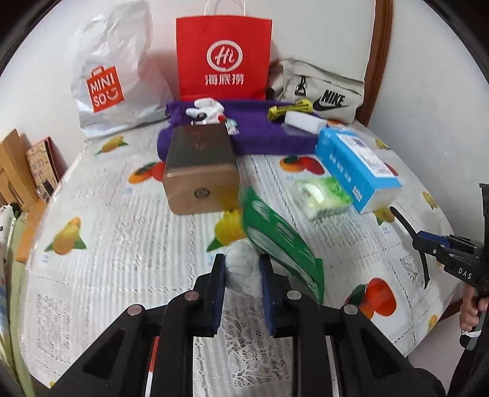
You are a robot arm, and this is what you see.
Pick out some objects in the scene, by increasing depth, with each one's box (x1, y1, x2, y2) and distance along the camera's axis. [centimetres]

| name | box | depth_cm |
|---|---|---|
| white plush toy | [225, 239, 263, 298] | 11.3 |
| brown metal box | [163, 124, 239, 215] | 18.3 |
| blue and white box | [315, 127, 402, 213] | 20.4 |
| green and white packet | [292, 177, 353, 221] | 22.0 |
| purple cloth | [157, 100, 318, 161] | 28.7 |
| white plush toy | [186, 98, 226, 124] | 34.6 |
| yellow plastic object | [267, 99, 313, 121] | 35.5 |
| beige Nike bag | [268, 59, 364, 123] | 42.8 |

